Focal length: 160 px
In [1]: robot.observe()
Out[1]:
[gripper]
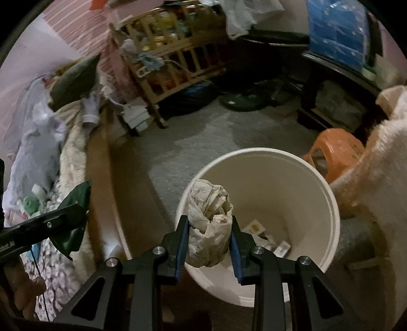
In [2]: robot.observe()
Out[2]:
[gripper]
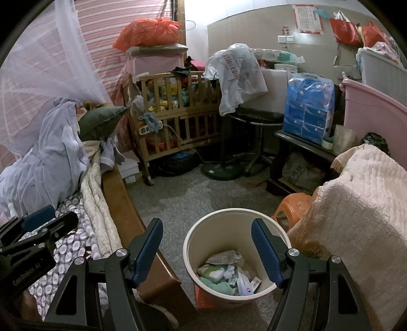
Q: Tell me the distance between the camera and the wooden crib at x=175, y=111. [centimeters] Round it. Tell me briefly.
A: Approximately 107 cm.
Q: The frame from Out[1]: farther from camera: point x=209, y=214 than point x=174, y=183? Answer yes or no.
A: No.
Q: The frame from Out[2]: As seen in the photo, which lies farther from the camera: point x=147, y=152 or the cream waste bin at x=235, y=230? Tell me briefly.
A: Probably point x=147, y=152.
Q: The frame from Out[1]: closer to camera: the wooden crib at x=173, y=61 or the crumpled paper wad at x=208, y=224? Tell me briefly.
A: That's the crumpled paper wad.
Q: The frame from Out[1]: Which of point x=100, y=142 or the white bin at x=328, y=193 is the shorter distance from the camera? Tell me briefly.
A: It's the white bin at x=328, y=193.
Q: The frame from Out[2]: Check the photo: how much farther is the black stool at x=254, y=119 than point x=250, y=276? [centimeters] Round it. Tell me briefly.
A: I'd say 51 cm.
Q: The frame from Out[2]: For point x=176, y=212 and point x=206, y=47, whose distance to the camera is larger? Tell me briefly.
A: Point x=206, y=47, I'd say.
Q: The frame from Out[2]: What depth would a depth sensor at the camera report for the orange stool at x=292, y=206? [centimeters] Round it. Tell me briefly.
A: Roughly 67 cm from the viewpoint.
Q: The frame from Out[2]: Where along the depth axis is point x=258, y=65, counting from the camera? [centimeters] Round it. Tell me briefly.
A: Approximately 79 cm.
